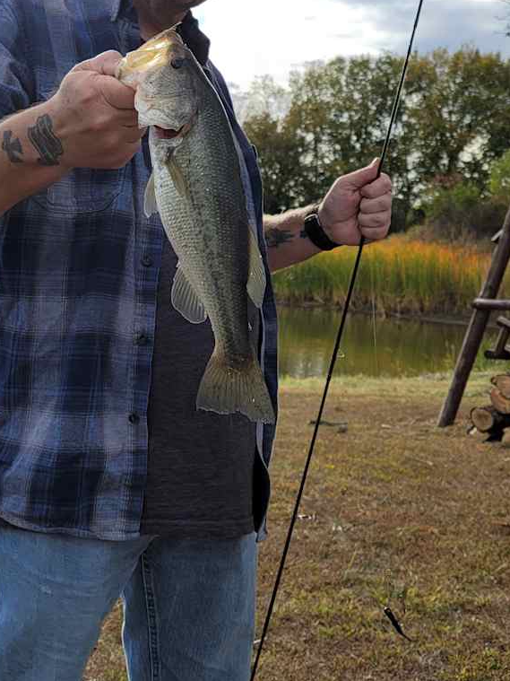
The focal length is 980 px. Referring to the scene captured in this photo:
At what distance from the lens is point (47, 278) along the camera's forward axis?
5.65ft

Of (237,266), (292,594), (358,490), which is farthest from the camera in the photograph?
(358,490)

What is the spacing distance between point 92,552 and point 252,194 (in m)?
0.80

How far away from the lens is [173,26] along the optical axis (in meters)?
1.91

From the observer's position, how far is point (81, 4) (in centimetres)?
185

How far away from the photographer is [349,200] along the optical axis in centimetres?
219

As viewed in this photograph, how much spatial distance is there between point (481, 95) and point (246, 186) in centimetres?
3886

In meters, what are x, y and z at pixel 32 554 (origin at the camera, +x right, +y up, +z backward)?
(-0.38, -0.37, -1.69)

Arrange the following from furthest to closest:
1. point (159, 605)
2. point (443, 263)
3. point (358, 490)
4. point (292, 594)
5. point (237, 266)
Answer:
1. point (443, 263)
2. point (358, 490)
3. point (292, 594)
4. point (159, 605)
5. point (237, 266)

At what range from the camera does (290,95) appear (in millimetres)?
39416

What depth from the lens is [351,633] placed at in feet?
13.6

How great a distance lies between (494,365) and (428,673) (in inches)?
436

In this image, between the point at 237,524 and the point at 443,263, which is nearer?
the point at 237,524

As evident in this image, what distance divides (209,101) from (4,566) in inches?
34.3

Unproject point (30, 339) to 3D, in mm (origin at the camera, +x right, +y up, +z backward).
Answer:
(-399, 2, -1714)

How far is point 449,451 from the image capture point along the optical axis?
7.74m

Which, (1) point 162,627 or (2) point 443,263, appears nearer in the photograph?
(1) point 162,627

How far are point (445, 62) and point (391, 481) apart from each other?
35302 mm

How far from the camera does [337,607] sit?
4391 mm

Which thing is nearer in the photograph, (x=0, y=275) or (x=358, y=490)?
(x=0, y=275)

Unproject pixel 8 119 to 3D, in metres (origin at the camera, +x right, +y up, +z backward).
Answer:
(-0.37, 0.33, -1.43)

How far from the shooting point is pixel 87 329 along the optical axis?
1729 millimetres

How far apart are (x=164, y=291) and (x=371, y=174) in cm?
65
